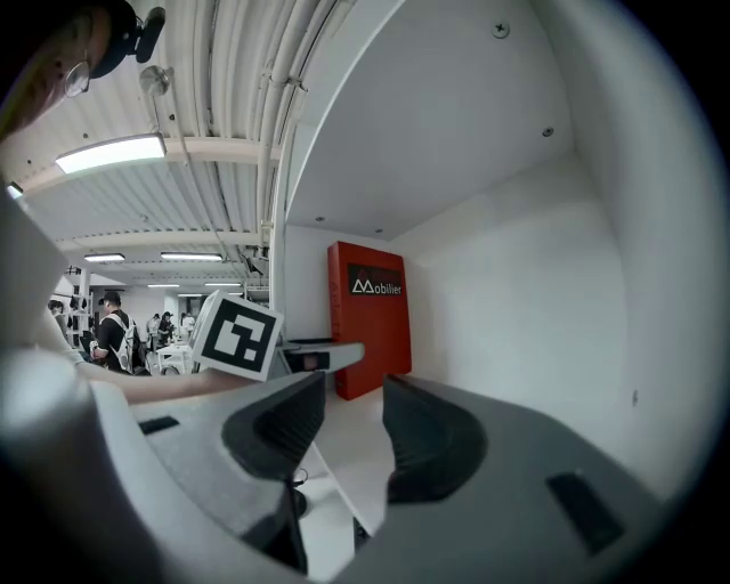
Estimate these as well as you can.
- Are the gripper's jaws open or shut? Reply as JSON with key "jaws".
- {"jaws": "open"}
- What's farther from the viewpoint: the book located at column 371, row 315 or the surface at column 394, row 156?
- The book located at column 371, row 315
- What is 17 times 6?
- It's 102.
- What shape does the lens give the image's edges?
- The corners are dark and rounded, as with a fisheye lens.
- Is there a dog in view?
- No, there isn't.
